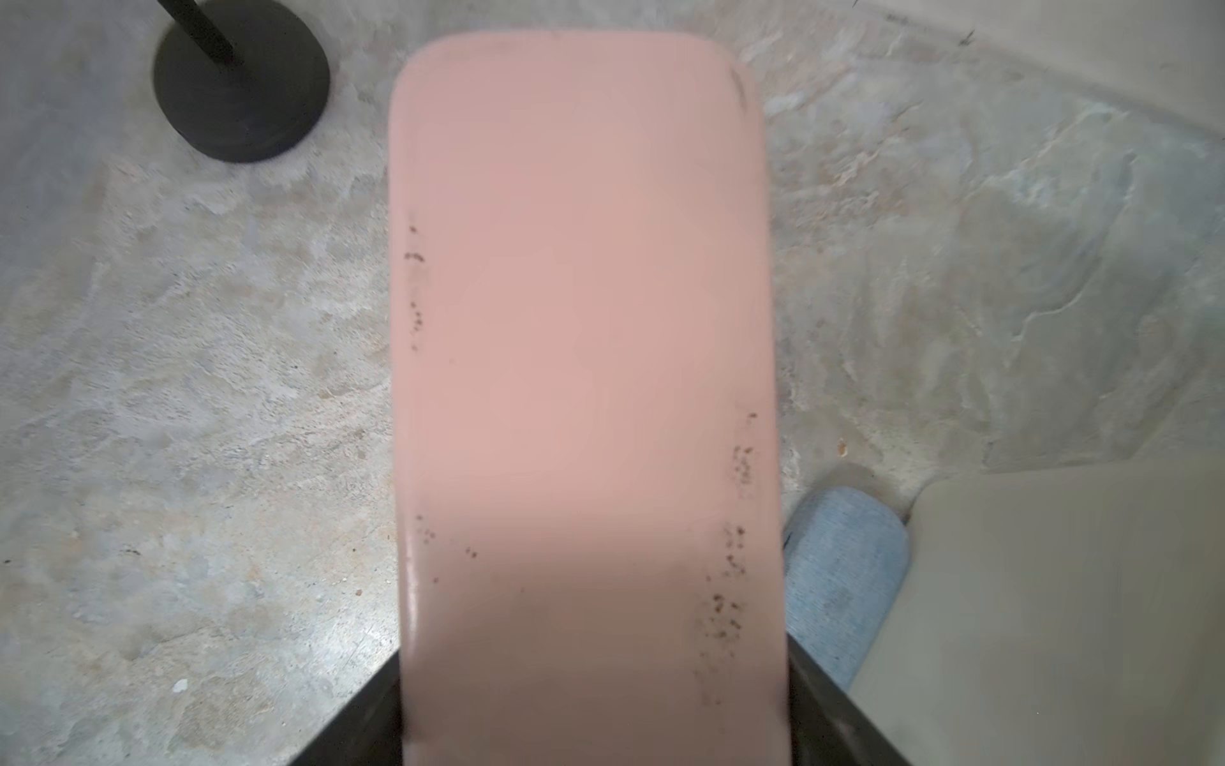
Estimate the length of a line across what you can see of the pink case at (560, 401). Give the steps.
Actual size ≈ 7.3 cm
Opposite edges: (394, 407), (774, 394)
Size in pixels = √((774 - 394)² + (407 - 394)²) = 380 px
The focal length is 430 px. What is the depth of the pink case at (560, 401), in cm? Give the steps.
Distance = focal length × actual size / size in pixels = 430 × 7.3 / 380 = 8.3 cm
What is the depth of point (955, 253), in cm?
31.1
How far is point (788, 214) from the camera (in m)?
0.31
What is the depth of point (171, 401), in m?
0.29
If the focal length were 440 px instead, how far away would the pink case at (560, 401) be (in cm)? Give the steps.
Distance = focal length × actual size / size in pixels = 440 × 7.3 / 380 = 8.5 cm
